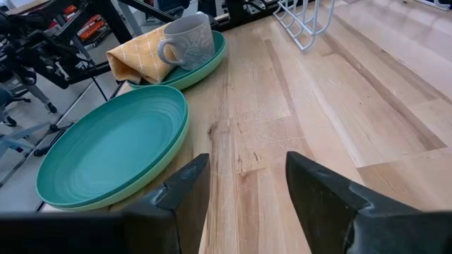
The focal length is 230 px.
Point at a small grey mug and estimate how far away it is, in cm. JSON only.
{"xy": [187, 32], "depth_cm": 43.8}
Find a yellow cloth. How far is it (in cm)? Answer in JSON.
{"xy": [135, 62], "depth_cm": 49.3}
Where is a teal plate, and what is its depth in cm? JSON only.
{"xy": [114, 145], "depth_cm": 42.2}
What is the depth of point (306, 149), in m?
0.29
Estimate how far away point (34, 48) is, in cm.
53.8
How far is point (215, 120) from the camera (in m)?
0.40
